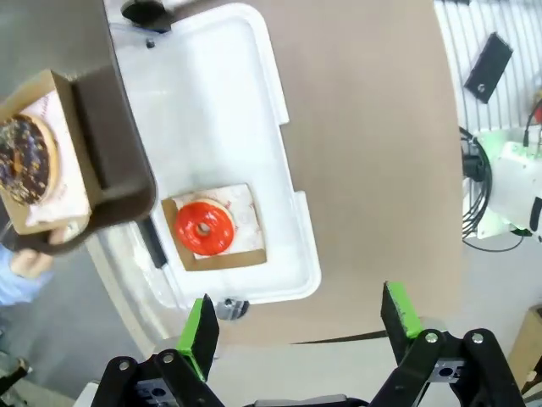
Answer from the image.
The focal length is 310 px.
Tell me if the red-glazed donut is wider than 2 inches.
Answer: yes
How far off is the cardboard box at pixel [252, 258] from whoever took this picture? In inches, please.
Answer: 18.8 inches
